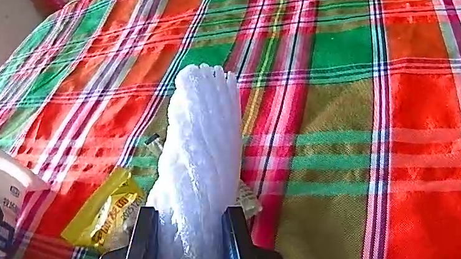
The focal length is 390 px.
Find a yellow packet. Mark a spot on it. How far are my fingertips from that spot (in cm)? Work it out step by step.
Where the fingertips would meet: pixel (189, 231), depth ≈ 12.9 cm
Yellow packet: pixel (114, 205), depth ≈ 19.1 cm
Forward = object depth - fingertip depth = 19.1 - 12.9 = 6.2 cm
Right of the fingertips ≈ -3.8 cm
Down from the fingertips ≈ 0.4 cm
Straight-line distance = √(forward² + right² + down²) = √(6.2² + (-3.8)² + 0.4²) = 7.3 cm
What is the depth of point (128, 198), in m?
0.192
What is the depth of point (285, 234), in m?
0.171
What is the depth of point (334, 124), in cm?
20.1
